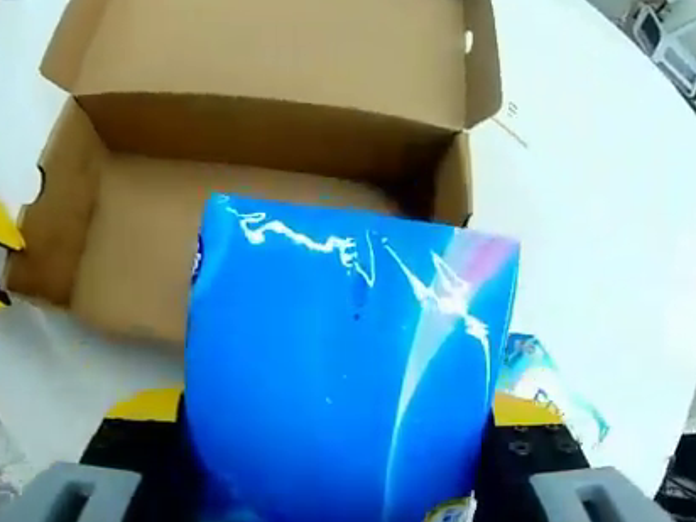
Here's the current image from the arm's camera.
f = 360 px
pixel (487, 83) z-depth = 7.6 in
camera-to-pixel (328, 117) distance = 8.4 in
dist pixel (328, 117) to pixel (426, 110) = 2.5 in
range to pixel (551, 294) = 11.9 in
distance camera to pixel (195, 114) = 8.4 in
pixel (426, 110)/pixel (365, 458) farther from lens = pixel (426, 110)
